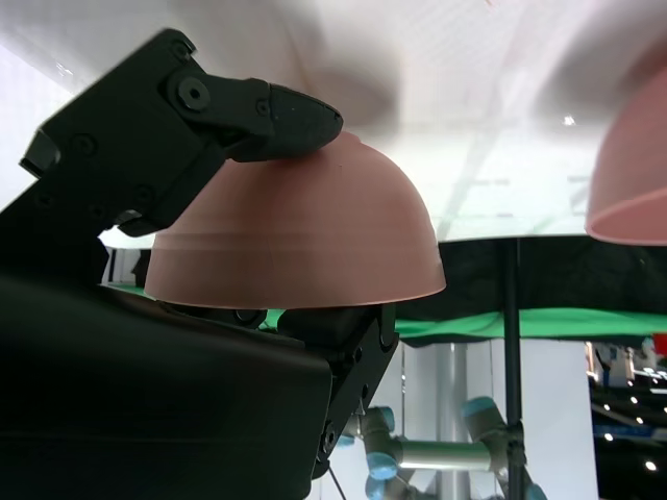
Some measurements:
From the camera's point of view, is the spot at <495, 210> or the spot at <620, 430> farther away? Answer in a sentence.
Answer: Depth comparison of the spot at <620, 430> and the spot at <495, 210>: the farther is the spot at <620, 430>.
Which is closest to the camera between the spot at <572, 347> and the spot at <380, 354>? Answer in a sentence.
Answer: For the spot at <572, 347> versus the spot at <380, 354>, closer to the camera is the spot at <380, 354>.
Need the closer of the spot at <614, 397> and the spot at <193, 425> to the camera. Answer in a sentence.
Answer: Measured from the camera, the closer of the spot at <614, 397> and the spot at <193, 425> is the spot at <193, 425>.
